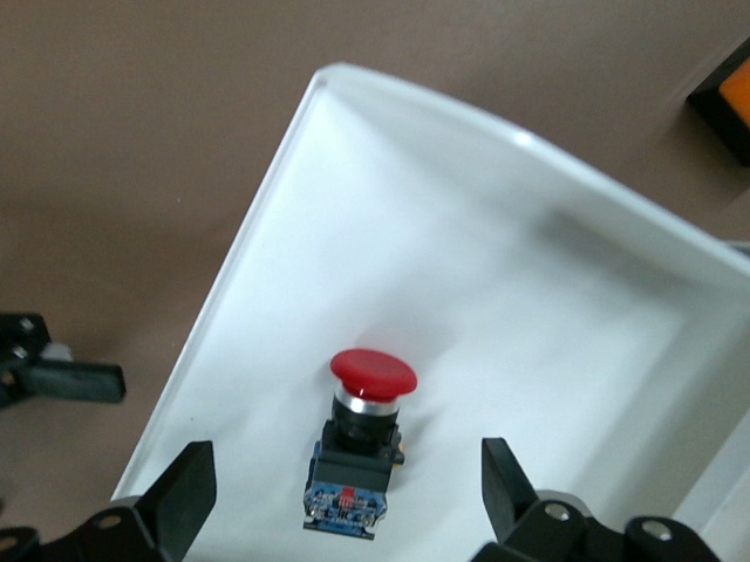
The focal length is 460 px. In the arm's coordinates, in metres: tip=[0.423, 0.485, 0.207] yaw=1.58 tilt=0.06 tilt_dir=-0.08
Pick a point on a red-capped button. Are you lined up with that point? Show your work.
Red-capped button: pixel (373, 375)
Where the gripper would land: (352, 404)
Error right in the image ≈ 0.009 m
Error up in the image ≈ 0.013 m
Image right, in the arm's axes = (cos(yaw), sin(yaw)) = (cos(1.58), sin(1.58)) = (-0.009, 1.000)
Image up, in the arm's axes = (-sin(yaw), cos(yaw)) = (-1.000, -0.009)
Move = error right × image right + error up × image up = 0.009 × (-0.009, 1.000) + 0.013 × (-1.000, -0.009) = (-0.013, 0.009) m
Target = tip + move = (0.423, 0.485) + (-0.013, 0.009) = (0.410, 0.494) m
Distance to move = √((-0.013)² + 0.009²) = 0.016 m
Lined up (within 0.02 m)? 0.016 < 0.02, so yes
